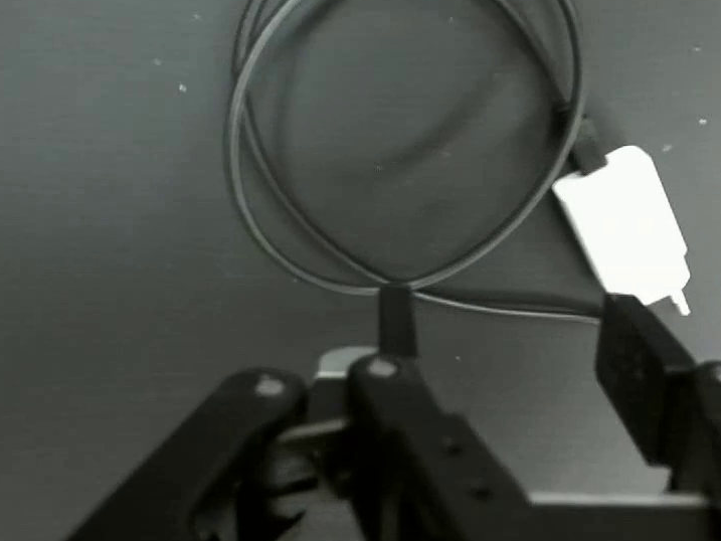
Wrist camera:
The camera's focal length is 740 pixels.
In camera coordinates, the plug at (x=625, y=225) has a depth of 31.5cm.
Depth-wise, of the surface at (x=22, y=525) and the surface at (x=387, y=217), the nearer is the surface at (x=387, y=217).
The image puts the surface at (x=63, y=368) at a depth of 35.2cm.
